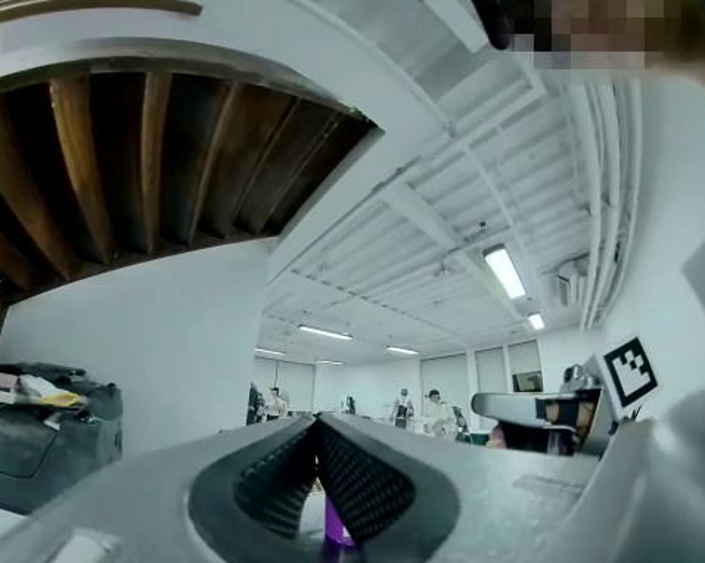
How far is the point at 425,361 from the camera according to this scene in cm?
606.3

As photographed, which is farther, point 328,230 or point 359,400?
point 359,400

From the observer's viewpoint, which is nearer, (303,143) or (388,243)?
(303,143)

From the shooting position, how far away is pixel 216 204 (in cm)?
123.5

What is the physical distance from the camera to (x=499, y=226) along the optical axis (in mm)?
2025

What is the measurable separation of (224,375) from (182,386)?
30.8 centimetres

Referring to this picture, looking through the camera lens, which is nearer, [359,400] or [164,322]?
[164,322]

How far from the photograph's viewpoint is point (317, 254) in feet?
8.121

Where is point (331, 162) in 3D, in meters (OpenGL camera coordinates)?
(-0.127, 0.800, -1.422)

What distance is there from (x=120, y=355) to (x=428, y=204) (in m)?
2.492

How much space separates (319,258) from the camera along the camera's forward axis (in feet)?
8.384

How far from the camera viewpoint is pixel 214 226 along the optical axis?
55.89 inches

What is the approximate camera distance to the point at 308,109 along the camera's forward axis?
0.948 meters

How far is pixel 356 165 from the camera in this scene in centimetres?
124.0

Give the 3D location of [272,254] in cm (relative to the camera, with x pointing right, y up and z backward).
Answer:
(-72.2, 25.8, -193.6)

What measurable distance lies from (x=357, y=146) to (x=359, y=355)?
17.872 ft

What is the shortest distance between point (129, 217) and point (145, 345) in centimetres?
78.3

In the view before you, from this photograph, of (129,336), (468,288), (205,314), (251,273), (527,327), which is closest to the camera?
(129,336)

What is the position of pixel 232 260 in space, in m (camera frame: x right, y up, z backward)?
(-0.949, 0.187, -1.620)

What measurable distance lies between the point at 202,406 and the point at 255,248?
1323 mm

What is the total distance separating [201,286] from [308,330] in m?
2.974

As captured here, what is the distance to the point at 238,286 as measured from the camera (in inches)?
63.24

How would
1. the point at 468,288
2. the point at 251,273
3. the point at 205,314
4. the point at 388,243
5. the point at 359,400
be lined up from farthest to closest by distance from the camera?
1. the point at 359,400
2. the point at 468,288
3. the point at 388,243
4. the point at 251,273
5. the point at 205,314
